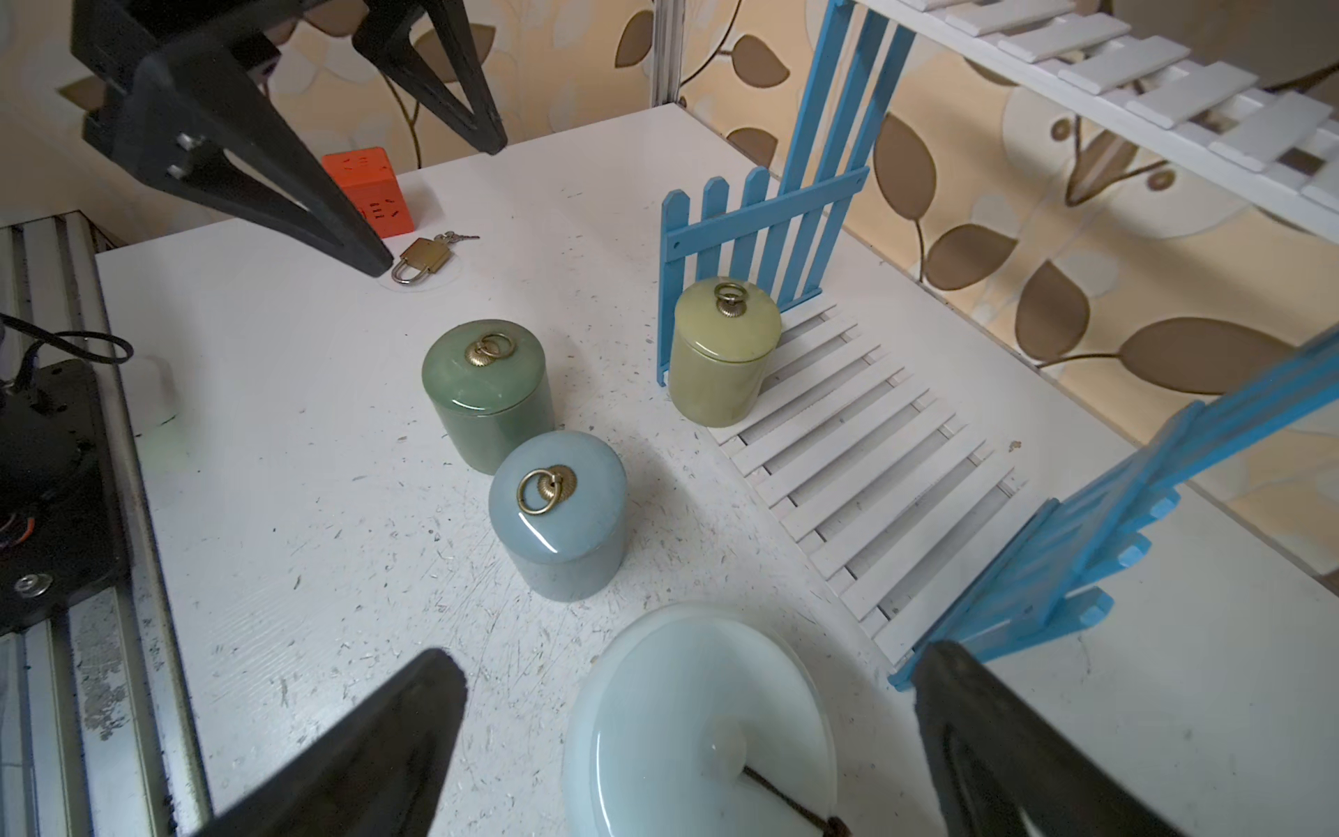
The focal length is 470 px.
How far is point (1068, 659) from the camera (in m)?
0.34
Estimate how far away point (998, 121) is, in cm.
46.1
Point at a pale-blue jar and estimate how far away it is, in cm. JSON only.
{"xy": [560, 480], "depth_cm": 26.7}
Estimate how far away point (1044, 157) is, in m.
0.45
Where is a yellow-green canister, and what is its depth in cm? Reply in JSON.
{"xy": [727, 318], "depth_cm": 33.1}
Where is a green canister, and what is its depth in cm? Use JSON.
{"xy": [485, 379], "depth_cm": 30.9}
